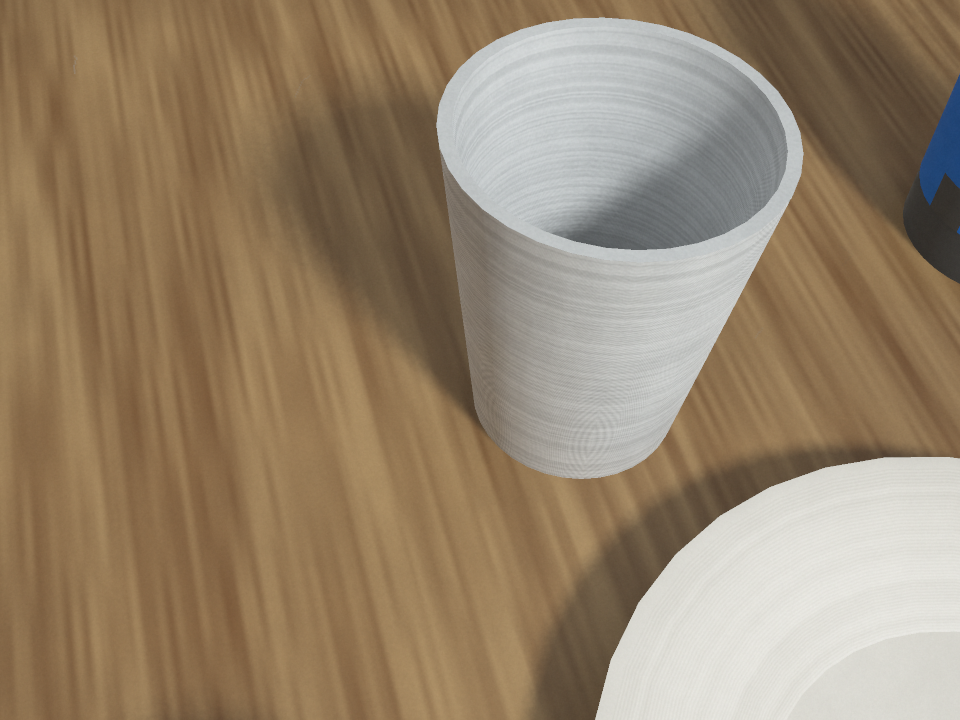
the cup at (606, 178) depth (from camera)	289 millimeters
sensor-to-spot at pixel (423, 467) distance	293 millimeters
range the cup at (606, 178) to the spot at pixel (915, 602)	117 millimeters
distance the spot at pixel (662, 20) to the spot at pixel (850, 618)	220 millimeters
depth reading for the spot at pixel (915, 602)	269 millimeters
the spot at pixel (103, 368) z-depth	307 millimeters
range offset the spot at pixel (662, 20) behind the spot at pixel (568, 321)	170 millimeters
